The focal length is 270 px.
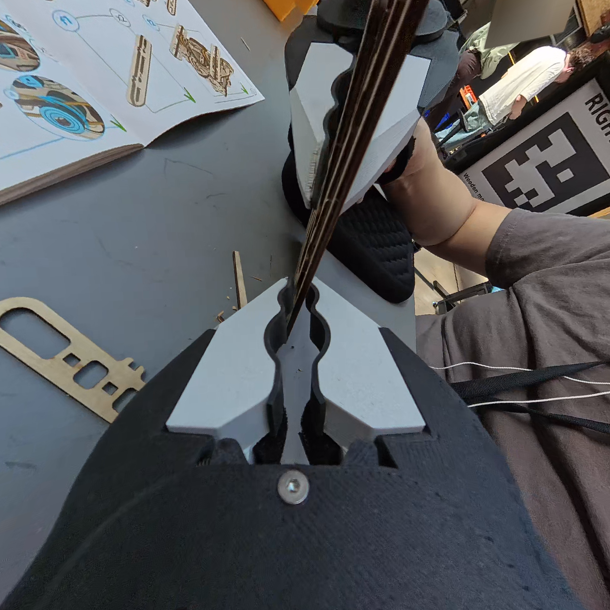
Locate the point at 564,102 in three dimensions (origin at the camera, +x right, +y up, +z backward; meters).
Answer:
(0.477, 0.373, -0.492)

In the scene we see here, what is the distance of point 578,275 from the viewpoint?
29.4 centimetres

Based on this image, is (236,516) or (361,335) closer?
(236,516)

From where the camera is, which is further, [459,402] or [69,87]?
[69,87]

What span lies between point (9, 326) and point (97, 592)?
0.092 metres

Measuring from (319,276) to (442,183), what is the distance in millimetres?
235

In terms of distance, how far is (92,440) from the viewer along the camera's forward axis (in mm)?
93

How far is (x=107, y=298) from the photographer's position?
110mm

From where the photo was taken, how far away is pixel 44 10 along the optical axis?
0.405ft

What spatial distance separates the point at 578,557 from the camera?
201mm

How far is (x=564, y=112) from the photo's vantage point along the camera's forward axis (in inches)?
19.65

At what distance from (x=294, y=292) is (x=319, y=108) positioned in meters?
0.086

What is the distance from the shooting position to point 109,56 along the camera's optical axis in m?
0.137

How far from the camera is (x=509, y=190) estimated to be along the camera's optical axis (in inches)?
23.50

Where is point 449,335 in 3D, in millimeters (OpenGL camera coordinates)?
(181, -39, -338)

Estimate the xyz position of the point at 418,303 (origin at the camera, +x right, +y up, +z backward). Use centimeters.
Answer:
(89.1, 1.5, -210.2)

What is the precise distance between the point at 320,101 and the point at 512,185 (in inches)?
26.42

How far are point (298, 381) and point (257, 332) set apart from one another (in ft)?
0.259

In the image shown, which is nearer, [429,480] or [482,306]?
[429,480]

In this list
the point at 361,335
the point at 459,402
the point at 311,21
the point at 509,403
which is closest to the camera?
the point at 459,402

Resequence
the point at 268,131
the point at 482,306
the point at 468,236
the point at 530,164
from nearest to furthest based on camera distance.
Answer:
the point at 268,131, the point at 482,306, the point at 468,236, the point at 530,164

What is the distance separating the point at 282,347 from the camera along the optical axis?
0.163 metres

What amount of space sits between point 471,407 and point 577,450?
2.96 inches
